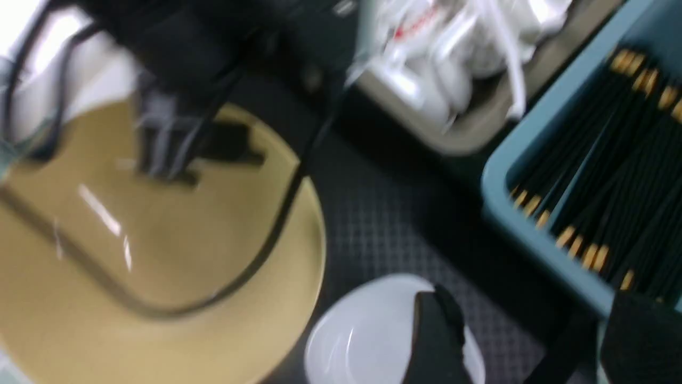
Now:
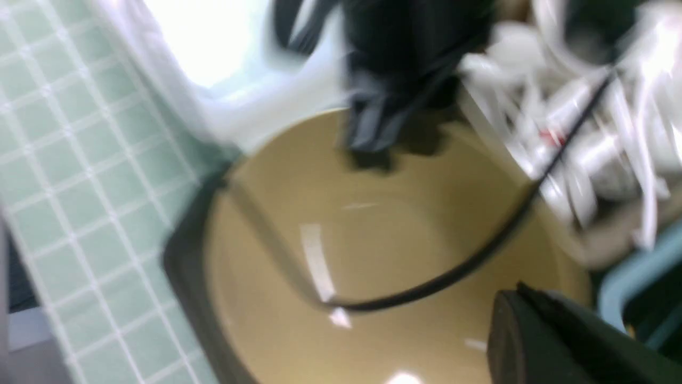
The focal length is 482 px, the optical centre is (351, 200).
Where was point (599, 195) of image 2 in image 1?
[474, 76]
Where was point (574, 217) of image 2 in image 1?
[450, 107]
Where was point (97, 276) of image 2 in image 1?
out of view
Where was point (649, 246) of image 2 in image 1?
[520, 116]
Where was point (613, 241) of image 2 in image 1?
[492, 119]
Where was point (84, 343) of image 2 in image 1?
out of view
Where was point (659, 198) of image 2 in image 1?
[529, 61]
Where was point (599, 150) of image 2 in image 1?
[454, 27]
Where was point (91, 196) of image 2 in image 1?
out of view
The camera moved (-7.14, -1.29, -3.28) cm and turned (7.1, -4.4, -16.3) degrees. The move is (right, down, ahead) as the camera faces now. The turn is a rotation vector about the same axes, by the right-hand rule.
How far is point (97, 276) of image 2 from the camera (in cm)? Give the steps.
Match in image 1: out of view, so can't triangulate
Depth ≈ 43.0 cm
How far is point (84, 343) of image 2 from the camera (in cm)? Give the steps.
Match in image 1: out of view, so can't triangulate
Depth ≈ 41.5 cm
